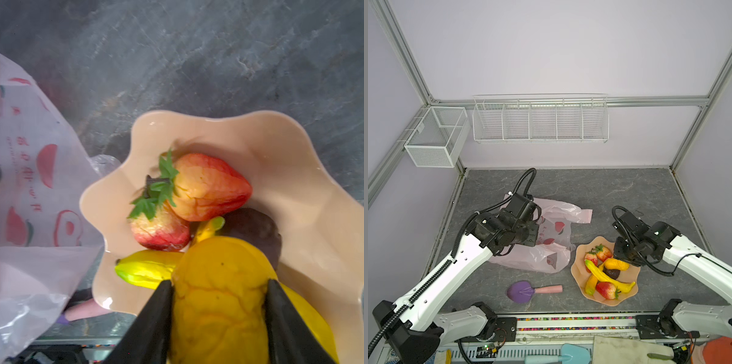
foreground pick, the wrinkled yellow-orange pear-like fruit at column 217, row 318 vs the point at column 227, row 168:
the wrinkled yellow-orange pear-like fruit at column 217, row 318
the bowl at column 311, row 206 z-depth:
15.1 cm
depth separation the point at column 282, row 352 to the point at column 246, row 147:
9.2 cm
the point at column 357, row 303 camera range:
13.3 cm
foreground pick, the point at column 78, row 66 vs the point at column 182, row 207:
the point at column 182, row 207
